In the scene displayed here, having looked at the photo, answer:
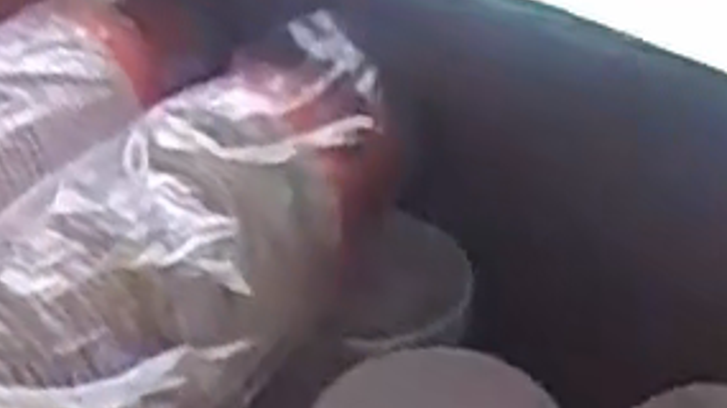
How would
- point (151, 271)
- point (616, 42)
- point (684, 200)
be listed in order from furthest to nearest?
point (684, 200)
point (616, 42)
point (151, 271)

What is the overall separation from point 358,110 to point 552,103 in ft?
0.520

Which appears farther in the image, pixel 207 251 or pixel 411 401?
pixel 411 401

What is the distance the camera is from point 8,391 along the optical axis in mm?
770

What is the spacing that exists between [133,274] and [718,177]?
0.409 metres

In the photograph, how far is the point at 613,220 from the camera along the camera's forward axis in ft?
3.609

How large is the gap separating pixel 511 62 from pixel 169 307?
11.28 inches

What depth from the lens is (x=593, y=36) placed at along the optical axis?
0.954 meters

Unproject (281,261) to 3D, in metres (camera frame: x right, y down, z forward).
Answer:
(-0.050, 0.035, 0.931)

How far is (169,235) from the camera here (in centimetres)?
84.9

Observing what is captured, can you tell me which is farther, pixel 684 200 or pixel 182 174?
pixel 684 200

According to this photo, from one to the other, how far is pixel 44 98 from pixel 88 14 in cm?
10.1

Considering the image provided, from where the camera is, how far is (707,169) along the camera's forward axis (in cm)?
102.7

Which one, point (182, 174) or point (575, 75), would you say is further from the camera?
point (575, 75)

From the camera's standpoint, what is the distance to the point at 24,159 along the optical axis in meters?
0.927

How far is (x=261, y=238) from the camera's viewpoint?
0.908 meters

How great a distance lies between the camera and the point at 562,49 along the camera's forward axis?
97.3cm

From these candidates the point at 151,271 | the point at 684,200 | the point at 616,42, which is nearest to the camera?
the point at 151,271

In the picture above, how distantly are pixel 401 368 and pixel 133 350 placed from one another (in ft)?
0.795

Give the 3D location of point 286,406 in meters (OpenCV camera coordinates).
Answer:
(-0.048, 0.127, 0.955)

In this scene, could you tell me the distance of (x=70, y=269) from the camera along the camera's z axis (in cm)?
83.7

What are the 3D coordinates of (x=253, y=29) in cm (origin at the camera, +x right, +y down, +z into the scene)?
(-7.7, -12.3, 107.3)

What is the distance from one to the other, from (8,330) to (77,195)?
0.105m
